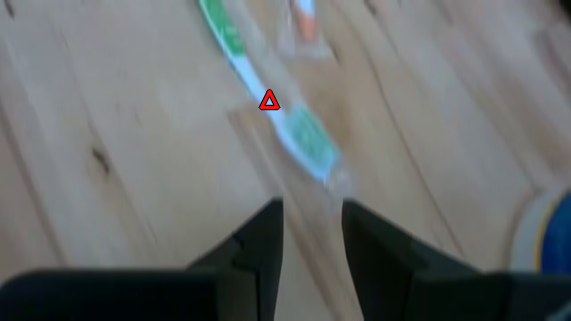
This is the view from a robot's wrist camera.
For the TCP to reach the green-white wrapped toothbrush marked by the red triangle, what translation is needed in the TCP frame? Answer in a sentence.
Reaching the green-white wrapped toothbrush marked by the red triangle means the fingers travel 0.018m to the left, 0.035m up and 0.040m forward.

